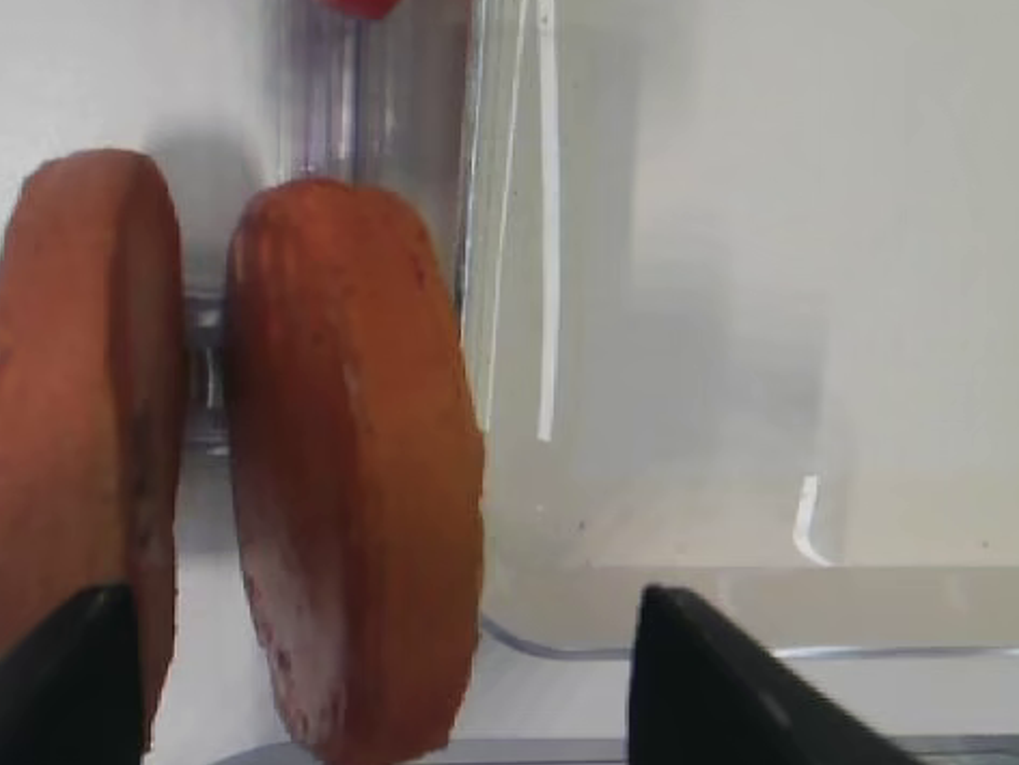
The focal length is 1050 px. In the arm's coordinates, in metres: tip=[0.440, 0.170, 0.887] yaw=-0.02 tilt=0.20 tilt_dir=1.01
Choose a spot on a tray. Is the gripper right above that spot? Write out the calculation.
Tray: at (768, 348)
Spot straight below the gripper: (379, 589)
Gap right in the image: about 0.097 m
Gap up in the image: about 0.012 m
Image right, in the arm's axes = (cos(yaw), sin(yaw)) = (cos(-0.02), sin(-0.02)) = (1.000, -0.020)
Image up, in the arm's axes = (-sin(yaw), cos(yaw)) = (0.020, 1.000)
Move = gap right * image right + gap up * image up = 0.097 * (1.000, -0.020) + 0.012 * (0.020, 1.000) = (0.097, 0.010) m
Goal = tip + move = (0.440, 0.170) + (0.097, 0.010) = (0.537, 0.180) m
Length of the move = sqrt(0.097^2 + 0.010^2) = 0.098 m
Lined up (within 0.02 m)? 0.098 >= 0.02, so no
